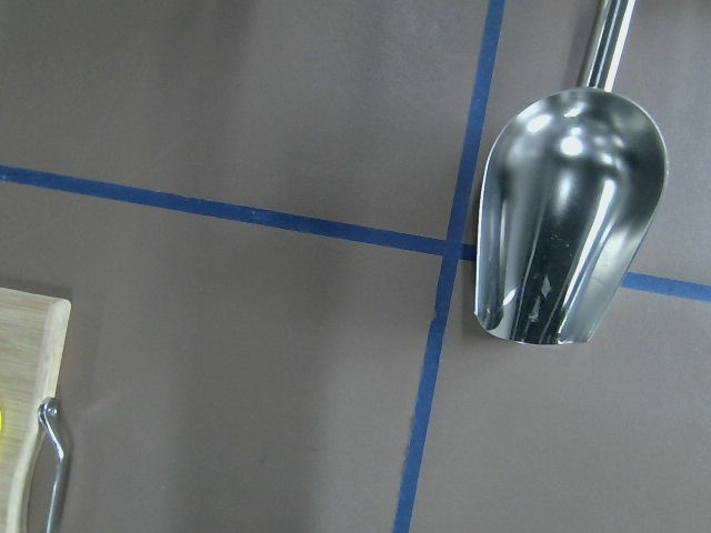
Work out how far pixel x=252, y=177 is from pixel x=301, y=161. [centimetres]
3.2 cm
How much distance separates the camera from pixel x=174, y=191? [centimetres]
32.4 cm
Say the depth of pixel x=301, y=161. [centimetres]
32.2 cm
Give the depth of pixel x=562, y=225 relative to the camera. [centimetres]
28.7 cm
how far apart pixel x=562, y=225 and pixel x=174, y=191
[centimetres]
23.4 cm
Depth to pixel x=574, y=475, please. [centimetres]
31.8 cm
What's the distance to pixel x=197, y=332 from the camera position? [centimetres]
32.4 cm
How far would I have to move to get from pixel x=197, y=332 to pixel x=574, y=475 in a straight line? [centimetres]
25.2 cm
